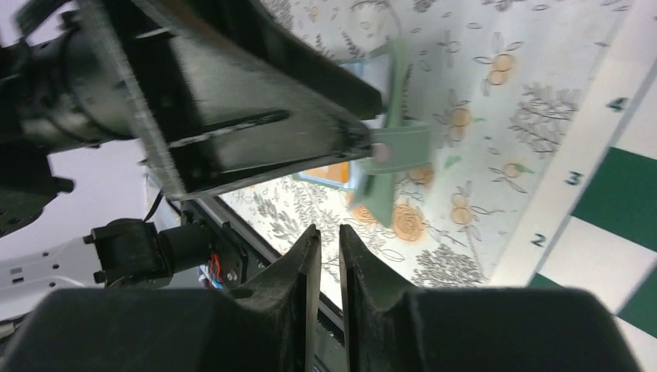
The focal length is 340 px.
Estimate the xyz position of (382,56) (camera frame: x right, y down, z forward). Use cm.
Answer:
(3.5, -9.3, 23.3)

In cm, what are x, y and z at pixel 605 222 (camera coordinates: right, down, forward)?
(13.0, 1.5, 15.8)

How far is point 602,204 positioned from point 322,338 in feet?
0.878

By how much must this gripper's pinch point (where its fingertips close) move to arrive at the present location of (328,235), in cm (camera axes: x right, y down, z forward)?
(-0.2, 2.3, 15.6)

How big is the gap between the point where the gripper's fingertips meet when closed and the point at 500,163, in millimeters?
109

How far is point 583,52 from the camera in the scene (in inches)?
6.06

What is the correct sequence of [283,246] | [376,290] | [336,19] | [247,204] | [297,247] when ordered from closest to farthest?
[376,290] → [297,247] → [336,19] → [283,246] → [247,204]

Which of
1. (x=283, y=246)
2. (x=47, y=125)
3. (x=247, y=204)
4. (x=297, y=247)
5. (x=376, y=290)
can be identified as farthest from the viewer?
(x=247, y=204)

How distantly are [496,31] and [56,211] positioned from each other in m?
0.751

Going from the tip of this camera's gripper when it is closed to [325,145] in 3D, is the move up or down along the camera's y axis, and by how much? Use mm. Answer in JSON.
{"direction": "up", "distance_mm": 36}

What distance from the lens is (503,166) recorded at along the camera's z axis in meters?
0.188

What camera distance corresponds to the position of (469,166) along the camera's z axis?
0.662 ft

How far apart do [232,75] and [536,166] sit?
15.7cm

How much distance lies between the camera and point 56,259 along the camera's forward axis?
36.0 centimetres

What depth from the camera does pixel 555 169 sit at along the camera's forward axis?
0.169 meters

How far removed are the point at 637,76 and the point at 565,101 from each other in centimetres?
2.7

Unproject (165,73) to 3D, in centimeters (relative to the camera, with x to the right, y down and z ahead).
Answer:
(-6.4, -4.5, 12.7)

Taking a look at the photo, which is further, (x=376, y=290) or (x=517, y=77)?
(x=517, y=77)

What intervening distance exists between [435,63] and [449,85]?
0.058 feet

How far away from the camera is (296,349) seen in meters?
0.068

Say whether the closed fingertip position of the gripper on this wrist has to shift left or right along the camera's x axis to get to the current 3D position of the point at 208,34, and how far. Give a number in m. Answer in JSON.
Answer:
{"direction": "left", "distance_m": 0.044}

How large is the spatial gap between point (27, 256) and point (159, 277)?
131mm

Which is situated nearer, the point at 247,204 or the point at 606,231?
the point at 606,231

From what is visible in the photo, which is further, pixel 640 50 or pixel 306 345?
pixel 640 50

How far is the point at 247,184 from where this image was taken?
0.139 metres

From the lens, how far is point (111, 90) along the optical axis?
151mm

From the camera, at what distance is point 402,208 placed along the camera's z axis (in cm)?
24.3
